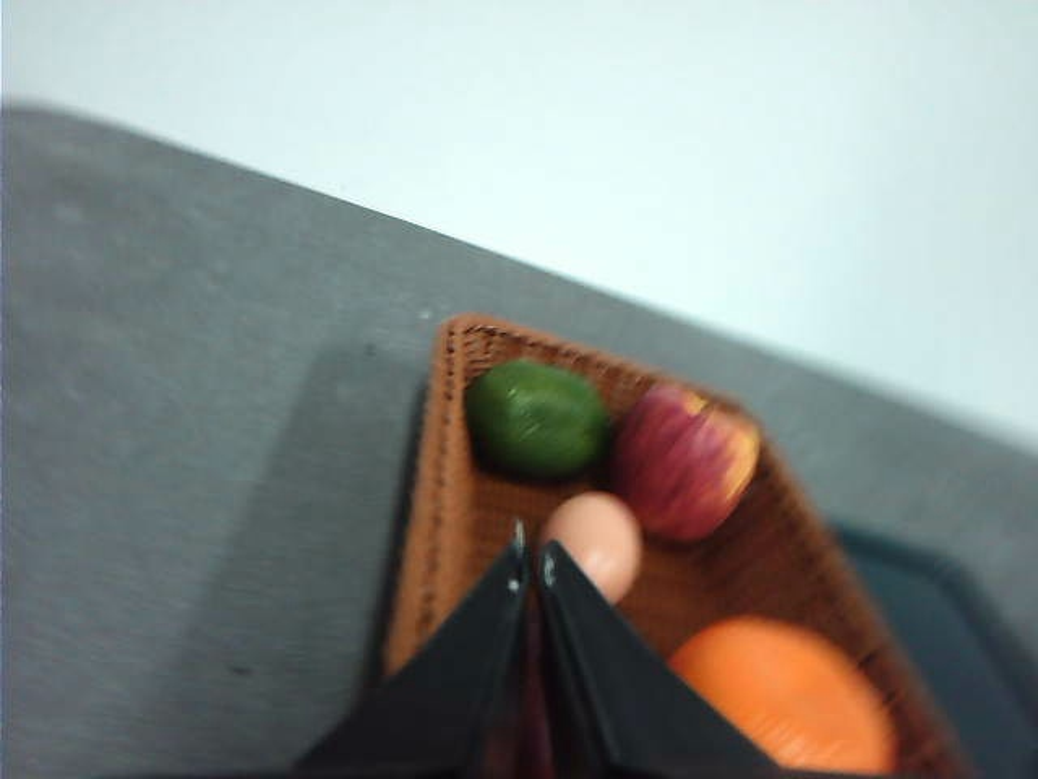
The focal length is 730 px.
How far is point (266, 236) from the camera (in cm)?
56.0
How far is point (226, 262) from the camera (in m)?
0.50
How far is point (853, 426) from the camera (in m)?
0.70
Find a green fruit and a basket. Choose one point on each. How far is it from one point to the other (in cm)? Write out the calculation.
Green fruit: pixel (539, 421), depth ≈ 35.9 cm
Basket: pixel (772, 560), depth ≈ 35.4 cm
Difference across the image ≈ 13.0 cm
Depth difference = 35.9 − 35.4 = 0.5 cm
Straight-line distance = √(difference across the image² + depth difference²) = √(13.0² + 0.5²) = 13.0 cm
